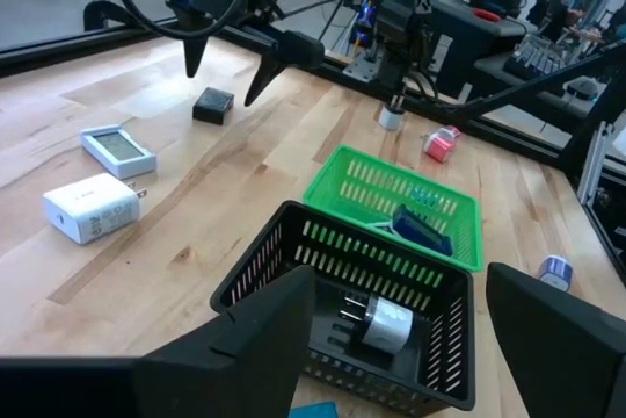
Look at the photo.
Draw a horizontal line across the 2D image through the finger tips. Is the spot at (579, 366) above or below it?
Below
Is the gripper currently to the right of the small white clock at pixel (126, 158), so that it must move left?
Yes
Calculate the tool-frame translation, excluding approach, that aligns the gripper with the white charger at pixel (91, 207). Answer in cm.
left by 20.1, down by 2.8
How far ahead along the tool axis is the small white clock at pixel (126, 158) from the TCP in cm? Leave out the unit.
22.8
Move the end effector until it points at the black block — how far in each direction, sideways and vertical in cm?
left by 19.3, up by 2.5
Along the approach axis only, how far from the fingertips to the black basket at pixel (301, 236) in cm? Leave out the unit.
17.0
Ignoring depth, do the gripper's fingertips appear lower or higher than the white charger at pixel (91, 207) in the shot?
Lower
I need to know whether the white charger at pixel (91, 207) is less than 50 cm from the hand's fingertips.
Yes
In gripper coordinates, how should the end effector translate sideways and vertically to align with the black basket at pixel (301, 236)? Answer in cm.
left by 6.2, down by 6.1
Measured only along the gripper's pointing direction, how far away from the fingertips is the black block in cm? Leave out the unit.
36.2
